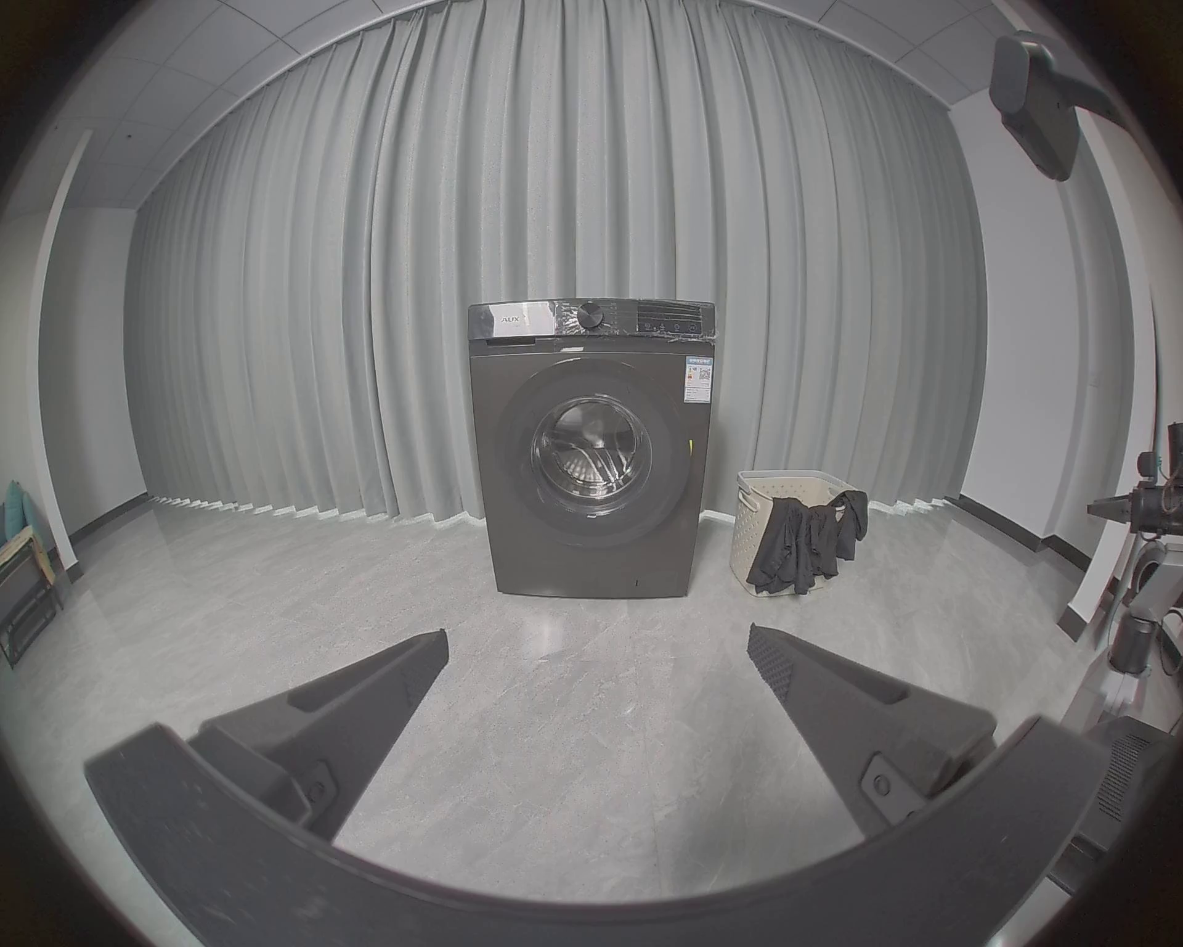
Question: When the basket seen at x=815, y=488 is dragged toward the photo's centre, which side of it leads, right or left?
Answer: left

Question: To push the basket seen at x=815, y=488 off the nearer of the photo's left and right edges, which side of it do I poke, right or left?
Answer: left

